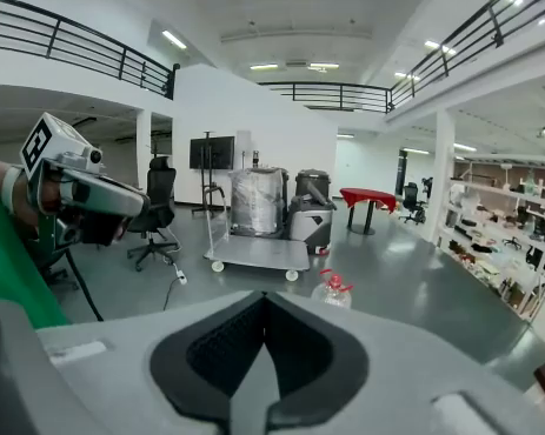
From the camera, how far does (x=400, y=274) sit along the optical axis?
1.849m

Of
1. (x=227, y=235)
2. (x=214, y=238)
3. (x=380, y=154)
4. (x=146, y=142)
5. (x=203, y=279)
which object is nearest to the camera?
(x=203, y=279)

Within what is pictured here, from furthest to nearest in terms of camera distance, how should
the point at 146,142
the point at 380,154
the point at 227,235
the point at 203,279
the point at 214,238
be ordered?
the point at 380,154 > the point at 146,142 > the point at 227,235 > the point at 214,238 > the point at 203,279

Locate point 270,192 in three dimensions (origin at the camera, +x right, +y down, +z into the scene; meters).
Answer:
(-0.029, -0.321, 2.256)

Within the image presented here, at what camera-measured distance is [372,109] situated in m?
4.395

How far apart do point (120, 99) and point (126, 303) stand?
3.564 m

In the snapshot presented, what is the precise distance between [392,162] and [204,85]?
6.363 m

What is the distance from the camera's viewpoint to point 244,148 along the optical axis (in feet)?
10.782

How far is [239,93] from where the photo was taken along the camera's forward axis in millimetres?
3350

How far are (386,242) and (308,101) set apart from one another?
172.09 inches

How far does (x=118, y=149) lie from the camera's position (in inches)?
239.13

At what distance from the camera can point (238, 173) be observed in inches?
88.11

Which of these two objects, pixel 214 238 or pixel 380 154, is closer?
pixel 214 238

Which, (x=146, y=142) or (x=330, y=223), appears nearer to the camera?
(x=330, y=223)

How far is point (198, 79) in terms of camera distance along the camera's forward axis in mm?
3395

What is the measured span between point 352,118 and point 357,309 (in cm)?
497.2

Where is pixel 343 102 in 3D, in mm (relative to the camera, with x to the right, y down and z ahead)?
(2105, -3329, 4470)

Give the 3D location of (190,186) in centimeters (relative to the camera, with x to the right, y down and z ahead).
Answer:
(-206.9, -77.0, 418.1)

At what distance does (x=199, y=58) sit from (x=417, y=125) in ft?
24.331

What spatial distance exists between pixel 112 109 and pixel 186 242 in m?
3.890

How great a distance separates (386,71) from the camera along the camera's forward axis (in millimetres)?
5370

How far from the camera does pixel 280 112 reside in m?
3.323
